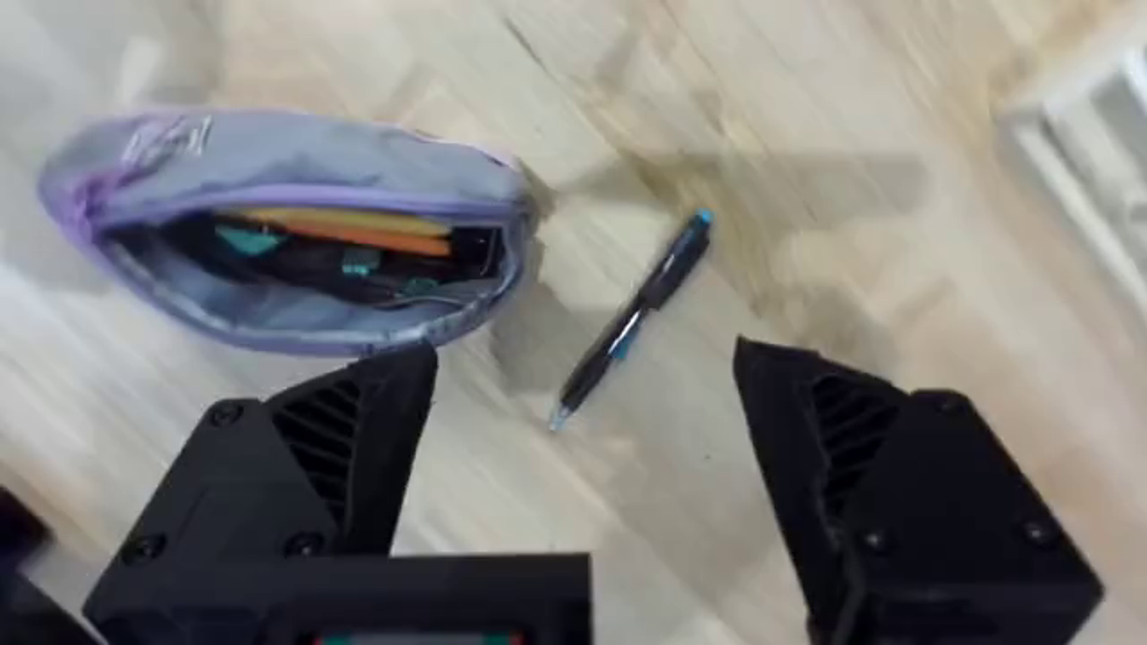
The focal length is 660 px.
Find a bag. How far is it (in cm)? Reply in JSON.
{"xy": [176, 190], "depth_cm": 27.3}
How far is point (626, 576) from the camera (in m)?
0.395
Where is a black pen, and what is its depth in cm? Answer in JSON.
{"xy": [687, 249], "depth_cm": 34.3}
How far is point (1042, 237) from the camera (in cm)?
34.2
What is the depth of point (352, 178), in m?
0.280
